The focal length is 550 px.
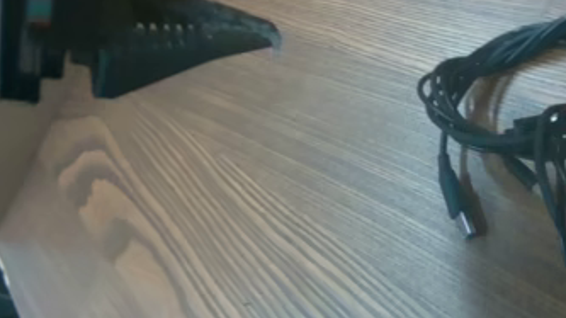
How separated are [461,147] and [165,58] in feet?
0.610

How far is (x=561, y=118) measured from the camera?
26.3 cm

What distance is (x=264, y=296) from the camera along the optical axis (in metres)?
0.388

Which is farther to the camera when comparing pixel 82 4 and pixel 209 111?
pixel 209 111

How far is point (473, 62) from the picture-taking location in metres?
0.319

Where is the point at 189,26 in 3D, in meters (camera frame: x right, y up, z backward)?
(-0.036, 0.052, -0.227)

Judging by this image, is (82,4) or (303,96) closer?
(82,4)

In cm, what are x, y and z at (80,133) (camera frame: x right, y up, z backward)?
(-24.9, 3.1, -72.4)

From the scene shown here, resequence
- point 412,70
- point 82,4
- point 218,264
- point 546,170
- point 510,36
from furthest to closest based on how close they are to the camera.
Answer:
1. point 218,264
2. point 412,70
3. point 510,36
4. point 546,170
5. point 82,4

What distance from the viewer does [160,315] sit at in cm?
46.8

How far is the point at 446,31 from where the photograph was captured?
35.6 cm

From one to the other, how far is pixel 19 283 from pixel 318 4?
1.640ft

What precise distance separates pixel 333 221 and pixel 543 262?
5.67 inches

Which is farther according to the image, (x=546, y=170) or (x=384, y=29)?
(x=384, y=29)

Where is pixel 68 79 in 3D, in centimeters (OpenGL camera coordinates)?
(-29.1, 10.9, -80.3)

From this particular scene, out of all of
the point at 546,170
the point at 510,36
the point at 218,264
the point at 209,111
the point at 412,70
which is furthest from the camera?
the point at 209,111

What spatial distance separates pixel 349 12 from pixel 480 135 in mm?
184

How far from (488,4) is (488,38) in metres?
0.025

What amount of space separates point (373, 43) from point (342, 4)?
2.38 inches

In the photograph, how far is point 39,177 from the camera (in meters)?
0.768

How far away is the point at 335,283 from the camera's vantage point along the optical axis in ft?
1.137

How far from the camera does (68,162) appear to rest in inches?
28.26

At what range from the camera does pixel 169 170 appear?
1.768 feet
